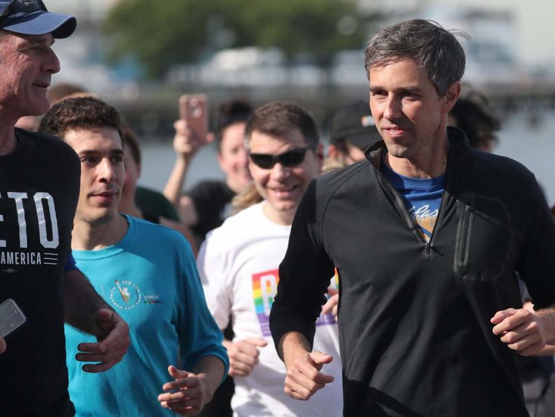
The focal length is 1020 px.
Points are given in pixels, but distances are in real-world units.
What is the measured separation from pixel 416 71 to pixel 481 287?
2.35 feet

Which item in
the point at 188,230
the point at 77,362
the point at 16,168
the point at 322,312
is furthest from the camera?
the point at 188,230

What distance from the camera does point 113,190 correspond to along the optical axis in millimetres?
4127

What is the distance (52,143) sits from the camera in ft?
11.5

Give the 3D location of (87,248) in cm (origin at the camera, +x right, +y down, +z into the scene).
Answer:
(-78, 16, 417)

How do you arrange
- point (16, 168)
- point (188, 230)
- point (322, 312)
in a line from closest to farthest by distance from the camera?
point (16, 168) < point (322, 312) < point (188, 230)

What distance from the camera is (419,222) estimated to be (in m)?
3.30

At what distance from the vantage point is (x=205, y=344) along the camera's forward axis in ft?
13.6

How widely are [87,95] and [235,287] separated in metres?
1.14

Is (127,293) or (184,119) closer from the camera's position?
(127,293)

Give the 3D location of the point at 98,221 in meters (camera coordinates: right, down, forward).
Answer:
(-0.72, 0.05, 4.11)

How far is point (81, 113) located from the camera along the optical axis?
13.9 ft

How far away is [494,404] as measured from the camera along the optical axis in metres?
3.22

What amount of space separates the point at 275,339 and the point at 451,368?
650 mm

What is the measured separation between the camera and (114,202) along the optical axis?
13.6ft

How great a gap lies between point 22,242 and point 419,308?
4.15 feet

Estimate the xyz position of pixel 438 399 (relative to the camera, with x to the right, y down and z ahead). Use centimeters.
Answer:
(51, 60, 322)

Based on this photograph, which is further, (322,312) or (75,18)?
(322,312)

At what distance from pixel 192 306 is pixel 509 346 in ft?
4.87

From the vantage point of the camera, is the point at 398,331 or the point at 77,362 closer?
the point at 398,331

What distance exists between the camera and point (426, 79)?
329 cm

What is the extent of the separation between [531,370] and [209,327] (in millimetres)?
2225

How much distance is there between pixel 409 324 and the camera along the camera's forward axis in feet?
10.7
